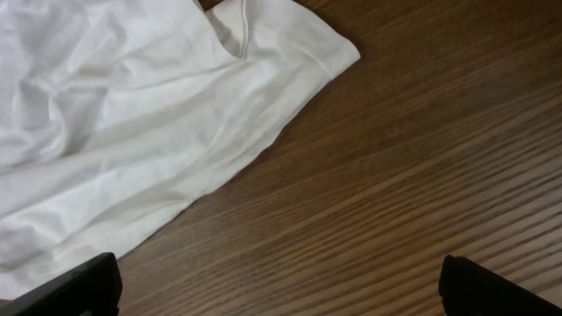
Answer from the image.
Input: If I'm looking through this camera, how far away is the surface at x=218, y=232, in centimeters? No need to be exact.
Output: 24 cm.
Input: Is the surface at x=496, y=270 more than 40 cm from where the picture was taken?
Output: No.
Input: Quick one: depth of the surface at x=165, y=303, in centimeters? No need to be exact.
Output: 25 cm.
Input: From where this photo was taken, how far away is the surface at x=168, y=137, in centimeters? No need to be exact.
Output: 24 cm.
Input: Please verify whether the lens is less than 13 cm from the surface at x=284, y=168.
Output: No.
Input: What's the depth of the surface at x=204, y=265 in this frame, in centimeters? No need to be exact.
Output: 24 cm.
Input: please estimate depth for the surface at x=297, y=113
[centimeters] No need to be exact.
Output: 22 cm.
